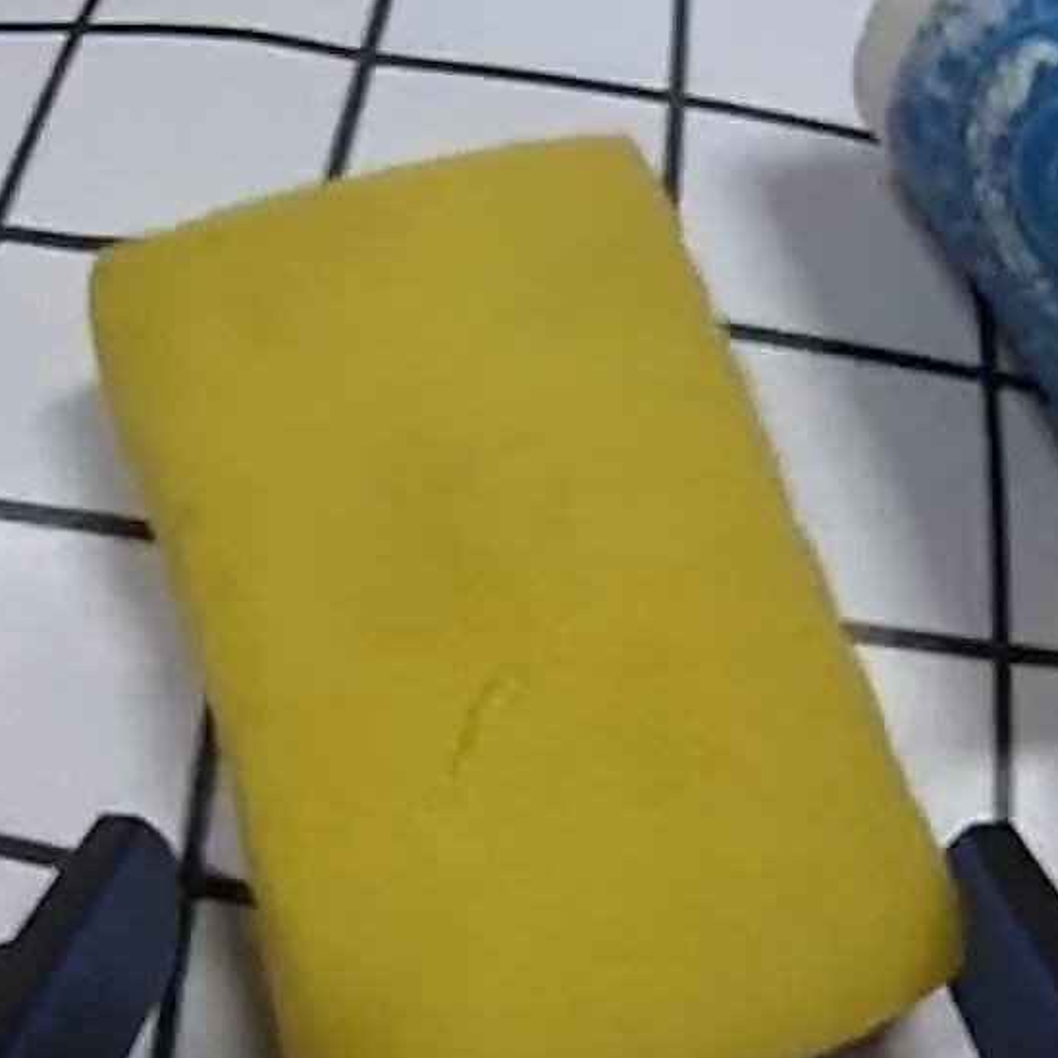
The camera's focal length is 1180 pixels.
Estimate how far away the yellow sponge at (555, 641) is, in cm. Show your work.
Actual size: about 6.4 cm
Opposite edges: (217, 735), (822, 568)
Size in the image = sqrt((822 - 217)^2 + (735 - 568)^2) = 628 px
Distance = focal length * actual size / size in the image = 1180 * 6.4 / 628 = 12.0 cm
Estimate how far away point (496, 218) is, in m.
0.13
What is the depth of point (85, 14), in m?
0.17
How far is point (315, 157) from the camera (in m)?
0.16
